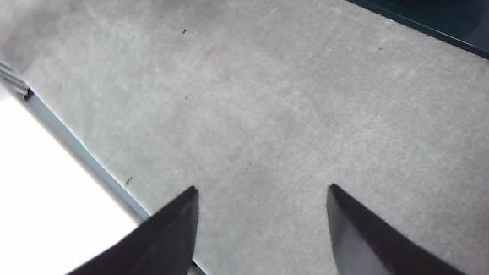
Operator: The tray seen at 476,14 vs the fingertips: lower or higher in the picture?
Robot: higher
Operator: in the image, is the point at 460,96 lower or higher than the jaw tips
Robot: higher
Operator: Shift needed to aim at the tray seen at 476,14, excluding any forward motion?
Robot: 168mm right / 31mm up
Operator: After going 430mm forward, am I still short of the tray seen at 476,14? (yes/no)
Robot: no
